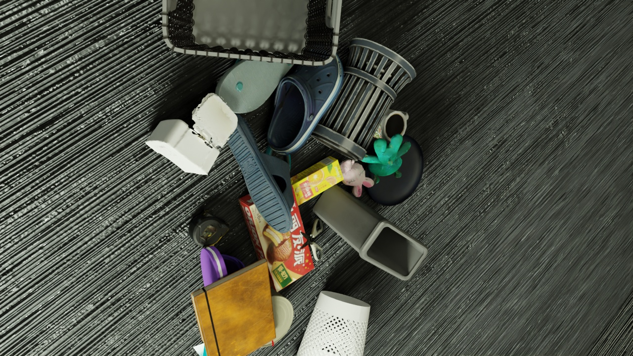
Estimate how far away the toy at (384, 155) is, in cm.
110.3
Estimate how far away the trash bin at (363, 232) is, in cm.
107.9
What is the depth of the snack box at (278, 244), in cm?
104.0
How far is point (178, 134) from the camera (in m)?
0.789
